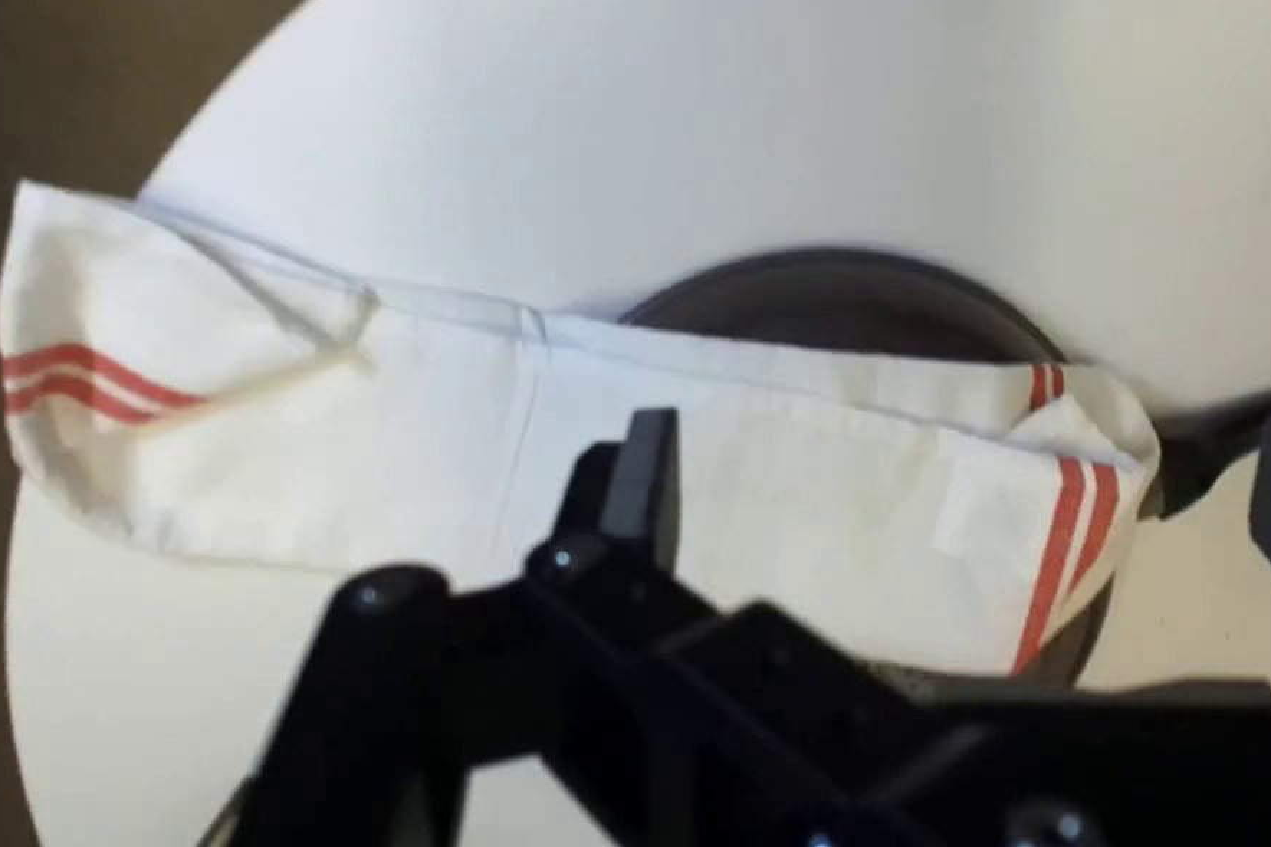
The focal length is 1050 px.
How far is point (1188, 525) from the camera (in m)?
0.58
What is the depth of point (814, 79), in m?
0.49
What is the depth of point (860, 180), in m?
0.51
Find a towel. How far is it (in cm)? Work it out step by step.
Pixel: (823, 489)
Edges: (3, 356), (1127, 552)
Apparent size = √((1127 − 3)² + (552 − 356)²) = 1141 px
Physical size ≈ 51.0 cm
Depth = focal length × physical size / apparent size = 1050 × 51.0 / 1141 = 46.9 cm
